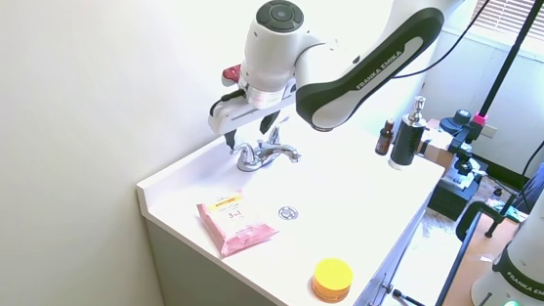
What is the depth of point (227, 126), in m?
0.741
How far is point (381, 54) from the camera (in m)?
0.538
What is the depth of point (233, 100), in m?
0.703
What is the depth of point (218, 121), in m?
0.715
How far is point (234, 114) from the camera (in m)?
0.726
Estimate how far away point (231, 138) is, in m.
0.815
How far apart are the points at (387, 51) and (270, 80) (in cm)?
21.4
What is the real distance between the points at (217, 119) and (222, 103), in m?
0.040
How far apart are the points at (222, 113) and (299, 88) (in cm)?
16.3
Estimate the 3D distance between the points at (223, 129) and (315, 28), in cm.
25.7
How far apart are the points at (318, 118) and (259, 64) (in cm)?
13.1
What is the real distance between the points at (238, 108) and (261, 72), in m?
0.096
